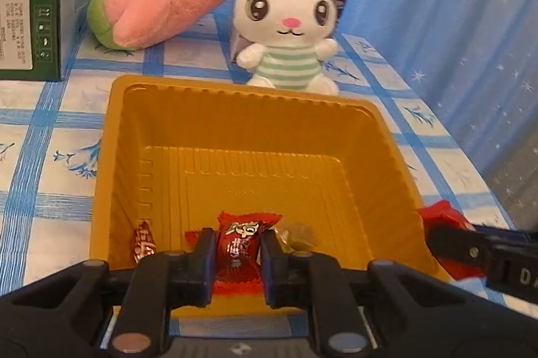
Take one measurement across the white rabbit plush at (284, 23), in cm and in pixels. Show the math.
Physical size ≈ 12.1 cm
Edge pixels: (234, 23), (335, 23)
Size in the image = 335 − 234 = 101 px
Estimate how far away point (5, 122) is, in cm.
33.4
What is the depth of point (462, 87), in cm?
73.1
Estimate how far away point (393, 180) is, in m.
0.331
